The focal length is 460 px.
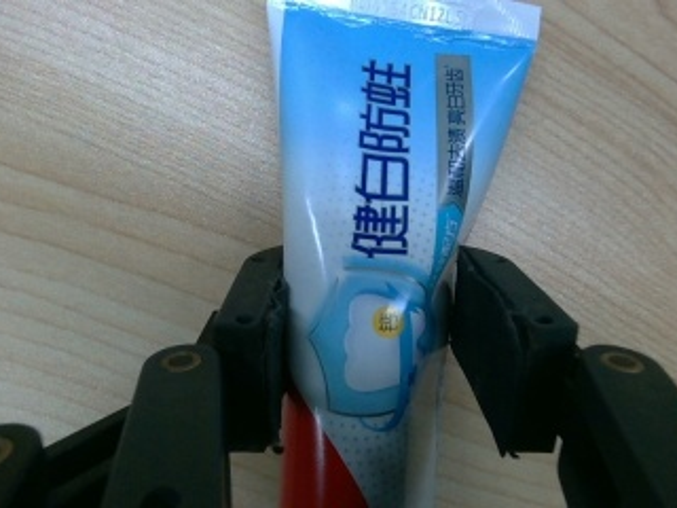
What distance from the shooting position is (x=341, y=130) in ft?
0.25

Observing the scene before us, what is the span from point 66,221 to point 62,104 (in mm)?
27

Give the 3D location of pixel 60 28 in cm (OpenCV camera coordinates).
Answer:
(-6.4, -5.2, 10.5)

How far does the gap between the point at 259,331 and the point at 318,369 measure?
15 millimetres

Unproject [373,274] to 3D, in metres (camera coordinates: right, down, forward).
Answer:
(0.006, 0.003, 0.078)

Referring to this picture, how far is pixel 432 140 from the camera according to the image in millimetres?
78

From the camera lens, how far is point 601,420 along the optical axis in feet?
0.19

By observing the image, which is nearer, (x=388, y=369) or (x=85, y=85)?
(x=388, y=369)

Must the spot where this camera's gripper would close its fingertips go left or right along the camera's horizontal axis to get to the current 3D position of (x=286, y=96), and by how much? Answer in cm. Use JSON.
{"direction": "left", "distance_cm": 1.7}

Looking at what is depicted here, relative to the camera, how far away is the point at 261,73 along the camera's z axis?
0.11 metres

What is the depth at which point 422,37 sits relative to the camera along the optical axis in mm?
79

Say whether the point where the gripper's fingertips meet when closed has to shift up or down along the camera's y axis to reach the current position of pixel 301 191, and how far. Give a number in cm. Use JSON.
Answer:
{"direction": "up", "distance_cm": 1.7}

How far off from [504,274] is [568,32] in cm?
7.2

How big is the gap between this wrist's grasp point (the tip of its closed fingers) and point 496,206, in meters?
0.04

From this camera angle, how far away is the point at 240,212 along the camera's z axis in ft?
0.36

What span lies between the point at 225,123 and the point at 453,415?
9.4 centimetres

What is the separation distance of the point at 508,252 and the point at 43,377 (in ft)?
0.39

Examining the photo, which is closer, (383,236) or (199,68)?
(383,236)

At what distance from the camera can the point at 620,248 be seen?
0.12 m

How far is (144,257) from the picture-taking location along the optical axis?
110mm

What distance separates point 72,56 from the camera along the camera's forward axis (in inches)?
4.17

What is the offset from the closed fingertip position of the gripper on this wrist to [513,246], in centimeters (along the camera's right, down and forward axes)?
(3.6, -0.8, 0.5)

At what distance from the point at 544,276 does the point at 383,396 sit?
0.06m

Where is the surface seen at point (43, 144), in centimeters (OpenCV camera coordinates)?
(-6.9, -2.6, 10.7)
